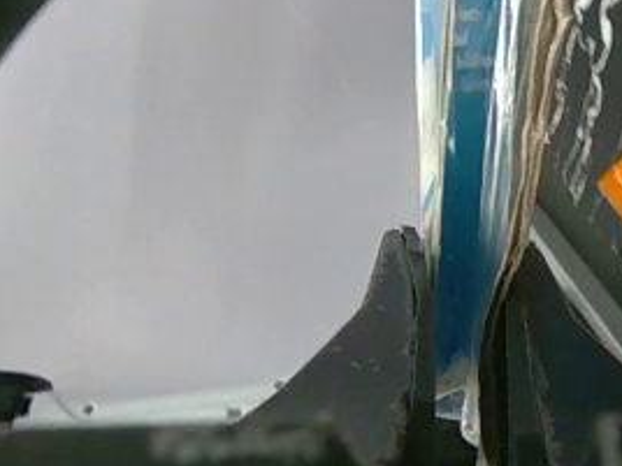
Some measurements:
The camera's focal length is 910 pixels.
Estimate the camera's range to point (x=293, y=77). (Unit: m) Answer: The range from the camera to point (x=293, y=77) is 0.733 m.
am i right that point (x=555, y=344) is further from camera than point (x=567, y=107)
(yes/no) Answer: No.
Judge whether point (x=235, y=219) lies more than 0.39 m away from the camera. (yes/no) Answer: Yes.
